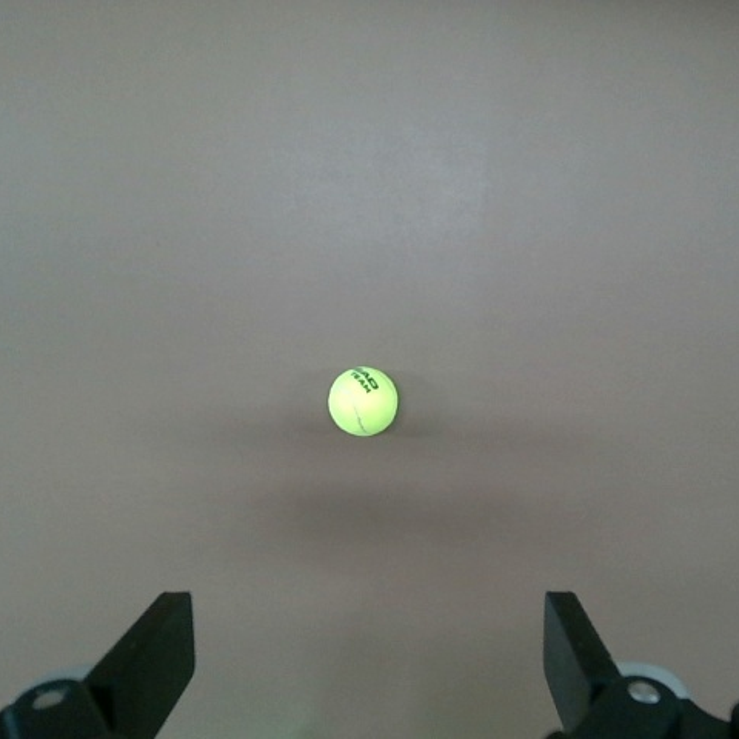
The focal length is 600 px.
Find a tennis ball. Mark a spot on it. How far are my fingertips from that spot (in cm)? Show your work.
Where the fingertips would meet: pixel (370, 601), depth ≈ 16.4 cm
Tennis ball: pixel (364, 393), depth ≈ 55.0 cm
Ahead = object depth − fingertip depth = 55.0 − 16.4 = 38.6 cm
Right of the fingertips ≈ -3.0 cm
Down from the fingertips ≈ -4.7 cm
Total distance = √(ahead² + right² + down²) = √(38.6² + (-3.0)² + (-4.7)²) = 39.0 cm
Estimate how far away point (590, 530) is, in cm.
62.2
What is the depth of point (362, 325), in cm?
59.4
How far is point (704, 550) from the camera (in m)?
0.62
